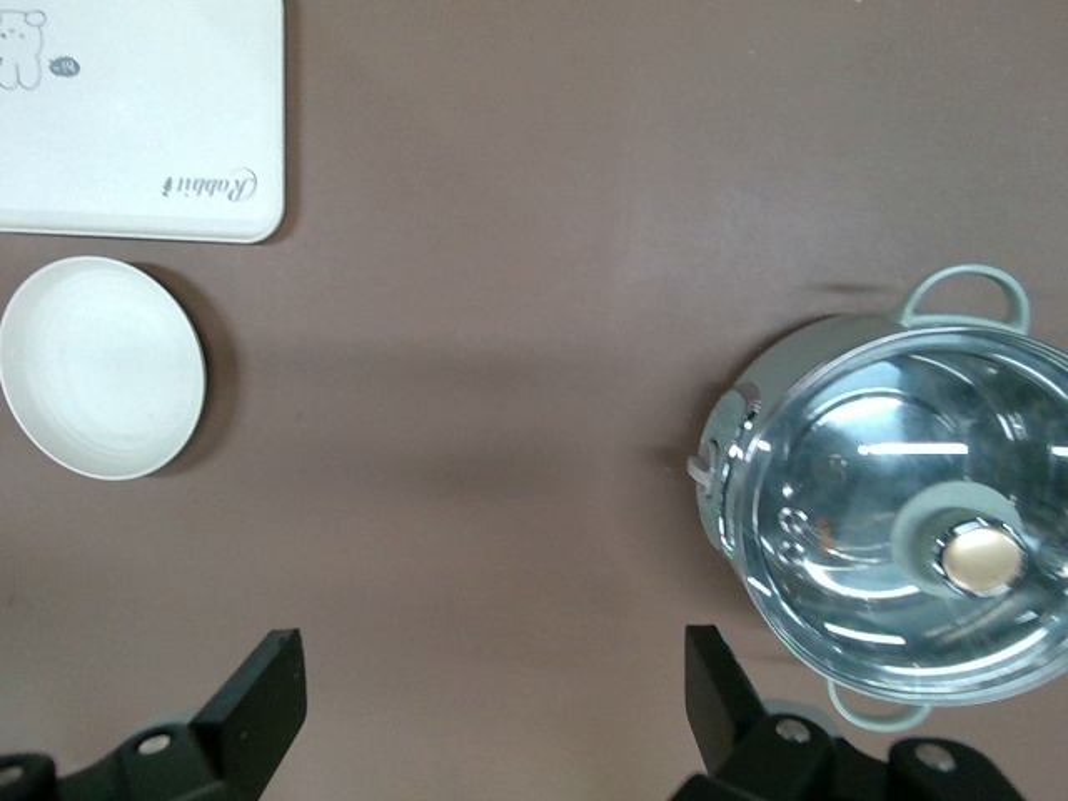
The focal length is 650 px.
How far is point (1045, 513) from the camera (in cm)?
42.9
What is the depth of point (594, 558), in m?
0.557
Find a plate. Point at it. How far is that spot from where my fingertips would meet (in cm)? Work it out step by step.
Where the fingertips would meet: pixel (495, 638), depth: about 16.4 cm
Plate: pixel (102, 359), depth: about 58.3 cm
Ahead = object depth - fingertip depth = 58.3 - 16.4 = 41.9 cm
Right of the fingertips: about -38.6 cm
Down from the fingertips: about -9.9 cm
Total distance = sqrt(ahead^2 + right^2 + down^2) = sqrt(41.9^2 + (-38.6)^2 + (-9.9)^2) = 57.8 cm
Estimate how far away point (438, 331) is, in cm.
54.3
